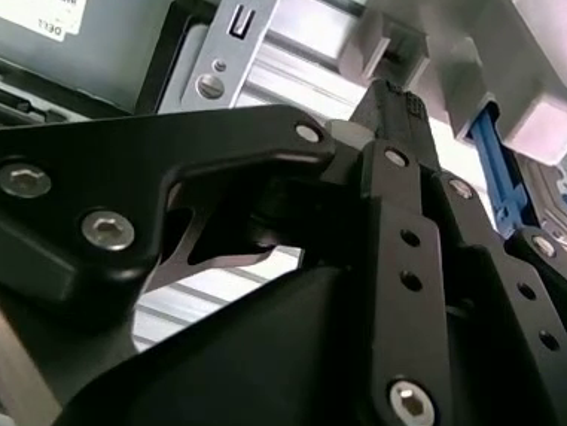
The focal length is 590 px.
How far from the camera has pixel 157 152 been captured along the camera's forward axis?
9.3 cm

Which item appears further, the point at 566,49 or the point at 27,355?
the point at 566,49

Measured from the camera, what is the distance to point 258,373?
0.235ft

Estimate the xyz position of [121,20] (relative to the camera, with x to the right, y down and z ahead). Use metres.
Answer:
(-0.057, -0.068, 0.207)

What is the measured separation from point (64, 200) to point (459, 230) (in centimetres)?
6.8

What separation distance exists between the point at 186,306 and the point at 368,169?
432 millimetres

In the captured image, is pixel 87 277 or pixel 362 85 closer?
pixel 87 277

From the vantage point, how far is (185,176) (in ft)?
0.303

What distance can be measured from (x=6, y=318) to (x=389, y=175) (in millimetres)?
67

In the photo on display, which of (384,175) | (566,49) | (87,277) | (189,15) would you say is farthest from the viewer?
(566,49)

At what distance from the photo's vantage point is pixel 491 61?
29.1cm

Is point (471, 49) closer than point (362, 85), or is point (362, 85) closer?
point (471, 49)

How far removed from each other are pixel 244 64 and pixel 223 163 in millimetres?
107

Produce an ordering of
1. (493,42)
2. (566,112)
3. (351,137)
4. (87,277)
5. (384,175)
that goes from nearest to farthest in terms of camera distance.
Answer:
(87,277) < (384,175) < (351,137) < (566,112) < (493,42)

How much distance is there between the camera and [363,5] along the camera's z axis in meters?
0.348

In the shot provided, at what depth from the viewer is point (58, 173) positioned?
8.2cm

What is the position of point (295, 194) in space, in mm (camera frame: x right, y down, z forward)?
(2, -4, 110)

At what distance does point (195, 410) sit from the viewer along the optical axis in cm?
6.5

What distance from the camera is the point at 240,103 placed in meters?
0.400

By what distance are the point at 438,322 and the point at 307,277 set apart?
20mm

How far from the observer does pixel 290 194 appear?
0.361ft

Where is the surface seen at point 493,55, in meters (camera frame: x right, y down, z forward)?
(0.111, -0.083, 0.295)
